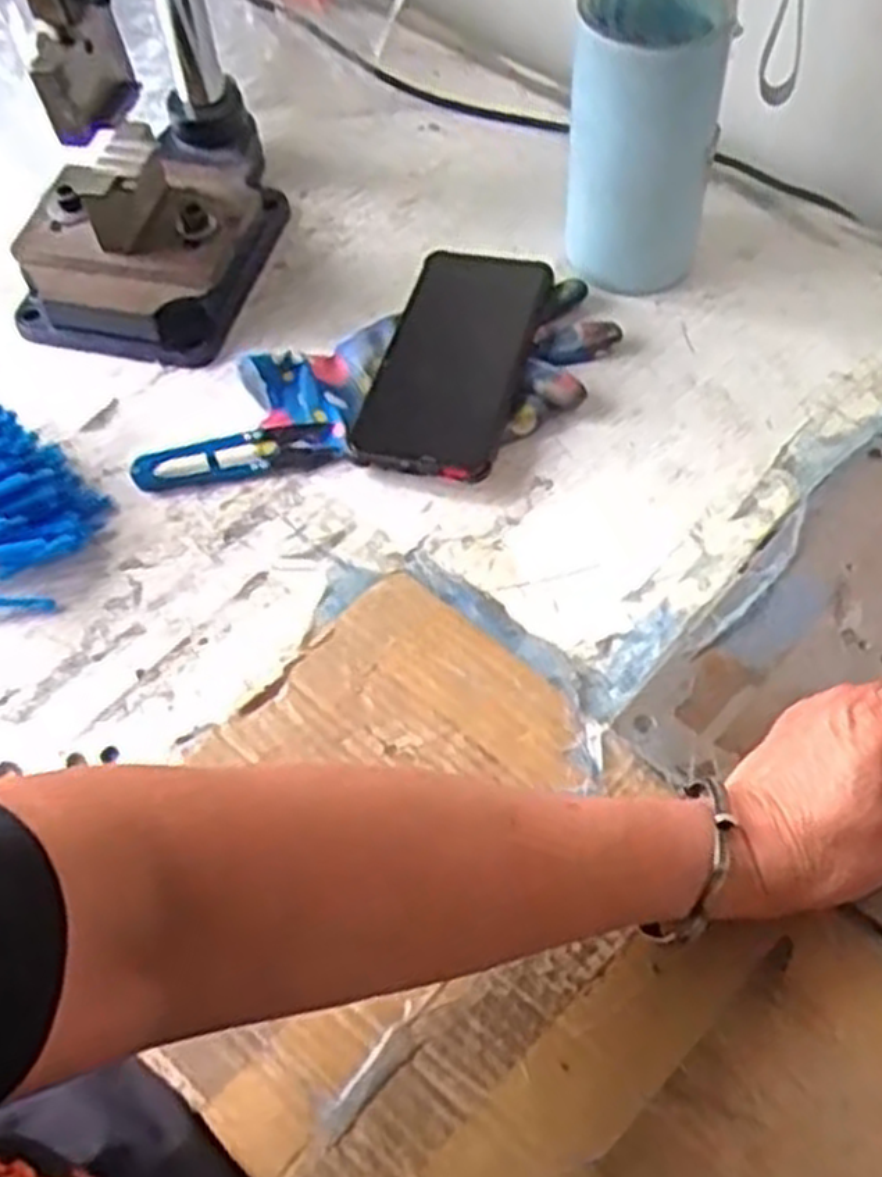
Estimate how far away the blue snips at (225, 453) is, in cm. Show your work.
Edge pixels: (129, 476), (346, 438)
Physical size across the line of sight ≈ 11.4 cm
Size in the image = √((346 − 129)² + (476 − 438)²) = 220 px
Focal length ≈ 1090 px
Distance from the camera = focal length × physical size ÷ size in the image = 1090 × 11.4 ÷ 220 = 56.5 cm
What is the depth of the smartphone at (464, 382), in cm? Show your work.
Edge pixels: (490, 256), (412, 475)
Physical size across the line of sight ≈ 12.6 cm
Size in the image = √((490 − 412)² + (475 − 256)²) = 232 px
Distance from the camera = focal length × physical size ÷ size in the image = 1090 × 12.6 ÷ 232 = 59.2 cm
